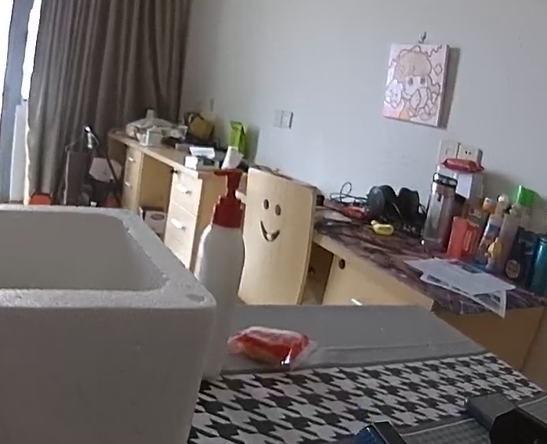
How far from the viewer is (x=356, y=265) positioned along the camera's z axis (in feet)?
3.703

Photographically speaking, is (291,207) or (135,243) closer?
(135,243)

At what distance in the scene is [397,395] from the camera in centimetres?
50.3

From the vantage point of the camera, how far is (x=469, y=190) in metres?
1.429

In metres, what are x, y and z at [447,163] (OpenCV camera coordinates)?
(0.566, -0.196, 1.477)

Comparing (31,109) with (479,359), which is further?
(31,109)

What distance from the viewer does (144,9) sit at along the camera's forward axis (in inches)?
140.69

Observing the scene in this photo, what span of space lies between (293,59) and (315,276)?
1466mm

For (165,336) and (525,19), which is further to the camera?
(525,19)

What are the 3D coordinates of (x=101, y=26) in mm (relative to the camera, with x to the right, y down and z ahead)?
(-1264, -1596, 3442)

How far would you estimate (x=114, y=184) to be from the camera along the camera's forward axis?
3.122 m

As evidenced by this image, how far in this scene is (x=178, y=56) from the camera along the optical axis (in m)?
3.798

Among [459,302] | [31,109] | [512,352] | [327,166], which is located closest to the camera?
[459,302]

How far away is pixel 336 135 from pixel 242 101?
38.36 inches

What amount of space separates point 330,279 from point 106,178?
232.0 centimetres

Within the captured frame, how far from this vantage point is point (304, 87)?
7.722 feet

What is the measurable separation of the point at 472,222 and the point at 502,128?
1.078 ft

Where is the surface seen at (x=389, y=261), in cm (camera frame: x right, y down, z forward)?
(27.2, 8.4, 110.7)

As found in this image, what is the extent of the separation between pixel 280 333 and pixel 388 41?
5.400ft

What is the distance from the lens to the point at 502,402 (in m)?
0.506

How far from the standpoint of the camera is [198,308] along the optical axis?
0.214 m

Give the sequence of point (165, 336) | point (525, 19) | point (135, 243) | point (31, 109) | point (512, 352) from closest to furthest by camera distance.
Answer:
1. point (165, 336)
2. point (135, 243)
3. point (512, 352)
4. point (525, 19)
5. point (31, 109)

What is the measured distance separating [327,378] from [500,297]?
0.714 m
